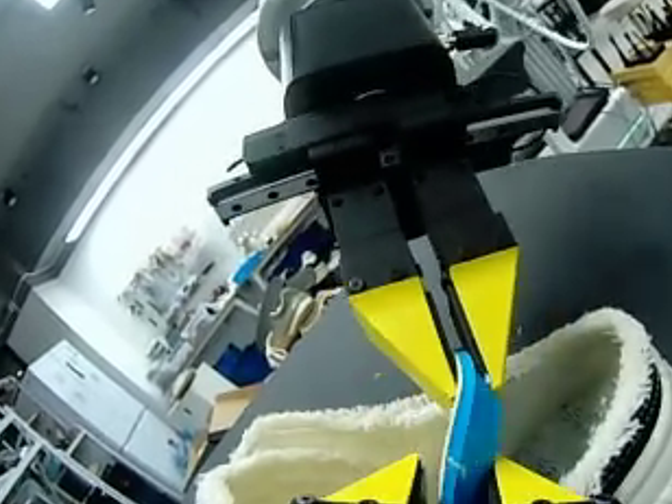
<question>Please tell me the depth of the thin blue insole at pixel (465,422) as seen from the camera. (Unit: m)</question>
<answer>0.09</answer>
<question>How far from the camera would you say pixel (132,465) is, in m?</question>
<answer>3.30</answer>
<question>whats closer to the camera pixel (166,108) or pixel (544,284)</question>
<answer>pixel (544,284)</answer>
